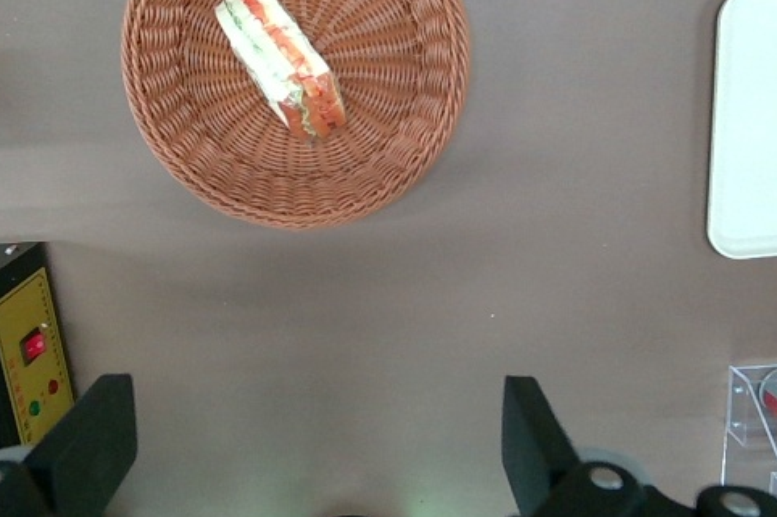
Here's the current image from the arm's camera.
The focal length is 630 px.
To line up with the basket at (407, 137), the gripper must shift right.
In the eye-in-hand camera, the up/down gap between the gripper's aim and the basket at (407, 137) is 27 mm up.
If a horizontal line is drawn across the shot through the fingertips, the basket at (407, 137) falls above it.
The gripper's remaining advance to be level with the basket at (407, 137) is 418 mm.
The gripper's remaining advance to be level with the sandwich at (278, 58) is 333 mm.
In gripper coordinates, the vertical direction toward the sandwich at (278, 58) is up.
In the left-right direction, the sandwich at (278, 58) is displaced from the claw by 56 mm left.
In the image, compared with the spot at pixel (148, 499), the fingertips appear higher.
